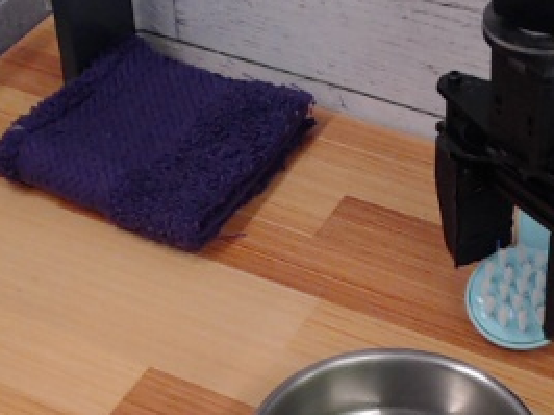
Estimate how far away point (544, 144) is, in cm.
40.4
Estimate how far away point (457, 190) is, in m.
0.453
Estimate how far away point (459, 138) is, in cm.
44.8
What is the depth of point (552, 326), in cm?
43.6
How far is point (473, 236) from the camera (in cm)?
47.2
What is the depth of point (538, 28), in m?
0.383
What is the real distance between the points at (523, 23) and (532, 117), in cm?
3.0
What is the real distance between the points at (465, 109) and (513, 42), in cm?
5.9
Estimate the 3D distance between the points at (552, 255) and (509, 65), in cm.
6.3
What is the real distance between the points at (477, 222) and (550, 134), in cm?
7.2
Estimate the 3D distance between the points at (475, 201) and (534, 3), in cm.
9.8
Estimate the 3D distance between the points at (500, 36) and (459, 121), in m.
0.070
